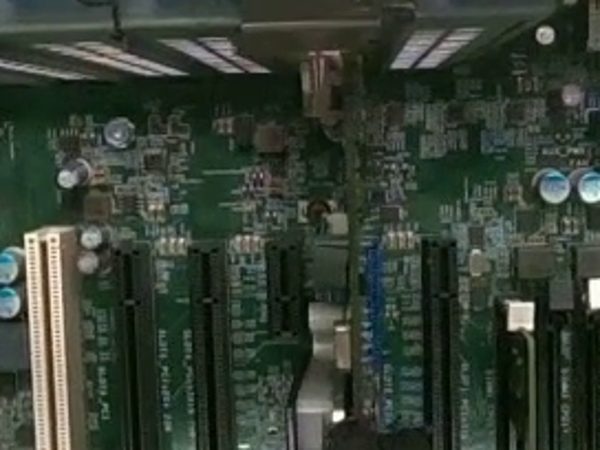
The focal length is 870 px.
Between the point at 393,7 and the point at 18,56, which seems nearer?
the point at 393,7

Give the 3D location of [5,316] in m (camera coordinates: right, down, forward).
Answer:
(-0.078, 0.024, 0.234)

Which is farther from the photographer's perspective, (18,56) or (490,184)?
(490,184)

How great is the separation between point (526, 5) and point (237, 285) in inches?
5.34

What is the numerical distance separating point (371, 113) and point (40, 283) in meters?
0.097

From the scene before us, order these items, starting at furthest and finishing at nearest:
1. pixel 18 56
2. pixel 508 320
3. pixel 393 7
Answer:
pixel 508 320 → pixel 18 56 → pixel 393 7

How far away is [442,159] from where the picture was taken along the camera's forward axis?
23.0 centimetres

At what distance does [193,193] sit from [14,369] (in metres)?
0.068

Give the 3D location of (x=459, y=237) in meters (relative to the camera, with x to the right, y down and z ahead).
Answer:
(0.043, 0.003, 0.232)

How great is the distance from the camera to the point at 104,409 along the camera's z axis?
9.49 inches

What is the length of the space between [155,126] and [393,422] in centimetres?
10.2

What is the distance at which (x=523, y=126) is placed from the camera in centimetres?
22.8

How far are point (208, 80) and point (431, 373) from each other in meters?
0.099

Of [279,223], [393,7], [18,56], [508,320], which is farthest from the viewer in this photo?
[279,223]

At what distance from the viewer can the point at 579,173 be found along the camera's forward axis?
0.228 m

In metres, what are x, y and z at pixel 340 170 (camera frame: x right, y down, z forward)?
(0.011, -0.015, 0.232)

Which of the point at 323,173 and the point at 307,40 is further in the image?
the point at 323,173

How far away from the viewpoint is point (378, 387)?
0.236m

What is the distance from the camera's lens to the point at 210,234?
236 mm

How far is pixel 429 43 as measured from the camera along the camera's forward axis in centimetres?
15.3

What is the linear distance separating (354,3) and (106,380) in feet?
0.502

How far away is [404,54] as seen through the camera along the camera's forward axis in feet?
0.580

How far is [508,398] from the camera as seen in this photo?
232 mm
